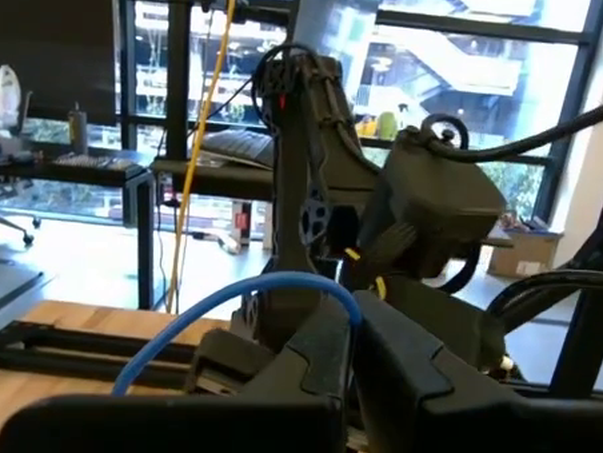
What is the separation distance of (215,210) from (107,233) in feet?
2.764

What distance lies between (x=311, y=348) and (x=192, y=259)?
9.986 ft

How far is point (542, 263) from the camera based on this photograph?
120.06 inches

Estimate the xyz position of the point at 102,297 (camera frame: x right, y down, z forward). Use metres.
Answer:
(-1.099, 0.391, 2.360)

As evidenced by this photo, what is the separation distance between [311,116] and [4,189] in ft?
10.209

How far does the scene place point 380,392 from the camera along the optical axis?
0.240 ft

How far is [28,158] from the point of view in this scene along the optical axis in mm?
1689

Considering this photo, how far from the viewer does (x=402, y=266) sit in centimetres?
24.3

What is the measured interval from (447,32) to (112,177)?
244.9 centimetres

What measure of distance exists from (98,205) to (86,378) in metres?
3.067

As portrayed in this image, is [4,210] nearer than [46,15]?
No

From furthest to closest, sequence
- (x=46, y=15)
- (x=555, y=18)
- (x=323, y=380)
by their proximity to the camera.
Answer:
(x=555, y=18)
(x=46, y=15)
(x=323, y=380)

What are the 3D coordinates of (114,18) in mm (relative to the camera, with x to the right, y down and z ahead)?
(-1174, -1304, 2705)

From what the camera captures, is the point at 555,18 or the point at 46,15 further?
the point at 555,18

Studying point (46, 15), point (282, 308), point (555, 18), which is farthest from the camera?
point (555, 18)

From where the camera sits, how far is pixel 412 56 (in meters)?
3.020

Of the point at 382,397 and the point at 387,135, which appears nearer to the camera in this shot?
the point at 382,397

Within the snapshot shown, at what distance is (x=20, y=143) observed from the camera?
1945 mm

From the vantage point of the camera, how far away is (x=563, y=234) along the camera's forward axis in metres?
2.951

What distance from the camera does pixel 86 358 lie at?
547 mm

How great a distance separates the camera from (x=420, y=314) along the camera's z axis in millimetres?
192

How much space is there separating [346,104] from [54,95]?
117.60 inches

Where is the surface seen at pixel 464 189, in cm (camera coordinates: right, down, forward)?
(8.8, -2.0, 23.2)
